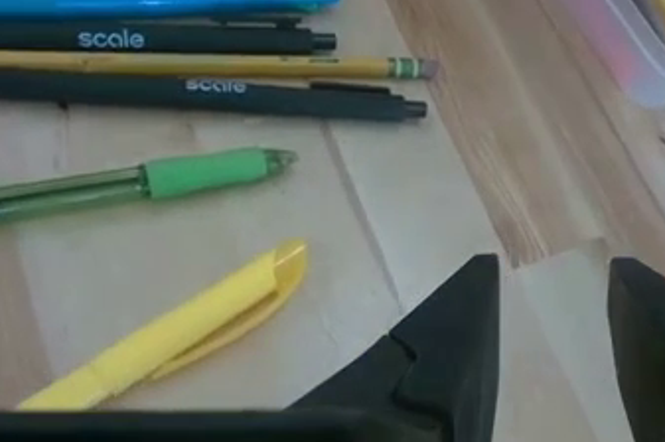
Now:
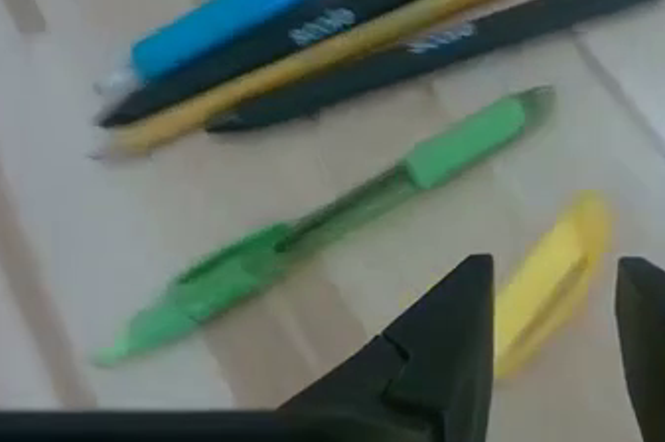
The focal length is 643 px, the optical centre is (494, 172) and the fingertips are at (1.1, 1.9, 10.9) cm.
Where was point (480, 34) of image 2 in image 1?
[250, 96]
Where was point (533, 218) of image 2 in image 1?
[243, 249]
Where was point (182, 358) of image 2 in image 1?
out of view
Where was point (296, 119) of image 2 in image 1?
[48, 103]
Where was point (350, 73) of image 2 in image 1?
[120, 84]
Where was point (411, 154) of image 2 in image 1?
[151, 165]
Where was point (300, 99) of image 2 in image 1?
[61, 88]
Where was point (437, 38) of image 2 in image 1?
[212, 84]
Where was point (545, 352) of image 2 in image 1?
[205, 363]
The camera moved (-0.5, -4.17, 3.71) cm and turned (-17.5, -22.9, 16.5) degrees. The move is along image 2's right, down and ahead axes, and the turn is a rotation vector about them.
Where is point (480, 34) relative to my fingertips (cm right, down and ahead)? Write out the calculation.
Match in image 1: (250, 96)
Lens distortion: small
With the camera's turn undone = (250, 96) rotated by (17.5, 22.9, -16.5) degrees = (469, -65)
Parallax in y = -65 - 34 = -99 px
Pixels from centre = -65 - 172 = -237 px
Depth = (focal length * move down - pixels from centre * move ahead) / parallax = (643 * (-4.17) - (-237) * 3.71) / (-99) = (-2681.31 - (-879.27)) / (-99) = -1802.04 / (-99) = 18.2 cm
Right of the camera = (x - centre x) * depth / focal length = (480 - 494) * 18.2 / 643 = -0.4 cm
Down from the camera = (y - centre y) * depth / focal length = (34 - 172) * 18.2 / 643 = -3.9 cm
From the fingertips = (right, down, depth) - fingertips = (-0.4, -3.9, 18.2) - (1.1, 1.9, 10.9) = (-1.5, -5.8, 7.3) cm
Between the fingers? no
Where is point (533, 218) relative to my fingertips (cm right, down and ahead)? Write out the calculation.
Match in image 1: (243, 249)
Lens distortion: small
With the camera's turn undone = (243, 249) rotated by (17.5, 22.9, -16.5) degrees = (512, 81)
Parallax in y = 81 - 218 = -137 px
Pixels from centre = 81 - 172 = -91 px
Depth = (focal length * move down - pixels from centre * move ahead) / parallax = (643 * (-4.17) - (-91) * 3.71) / (-137) = (-2681.31 - (-337.61)) / (-137) = -2343.7 / (-137) = 17.1 cm
Right of the camera = (x - centre x) * depth / focal length = (533 - 494) * 17.1 / 643 = 1.0 cm
Down from the camera = (y - centre y) * depth / focal length = (218 - 172) * 17.1 / 643 = 1.2 cm
From the fingertips = (right, down, depth) - fingertips = (1.0, 1.2, 17.1) - (1.1, 1.9, 10.9) = (-0.1, -0.7, 6.2) cm
Between the fingers? no
